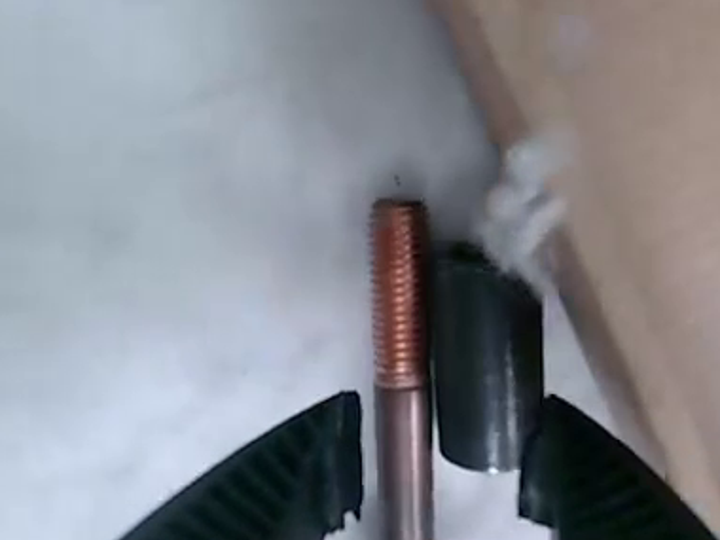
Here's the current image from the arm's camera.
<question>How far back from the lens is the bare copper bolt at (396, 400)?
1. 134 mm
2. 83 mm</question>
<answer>1</answer>
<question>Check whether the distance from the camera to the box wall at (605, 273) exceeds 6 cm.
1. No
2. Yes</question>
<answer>2</answer>
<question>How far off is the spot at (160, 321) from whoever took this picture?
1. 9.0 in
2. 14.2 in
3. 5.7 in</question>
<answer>3</answer>
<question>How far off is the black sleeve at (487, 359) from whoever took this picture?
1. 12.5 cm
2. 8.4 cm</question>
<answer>1</answer>
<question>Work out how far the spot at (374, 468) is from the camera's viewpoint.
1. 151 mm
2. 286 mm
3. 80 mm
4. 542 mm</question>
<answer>1</answer>
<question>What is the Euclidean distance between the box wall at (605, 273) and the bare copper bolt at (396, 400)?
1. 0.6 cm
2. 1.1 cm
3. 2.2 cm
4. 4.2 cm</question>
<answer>4</answer>
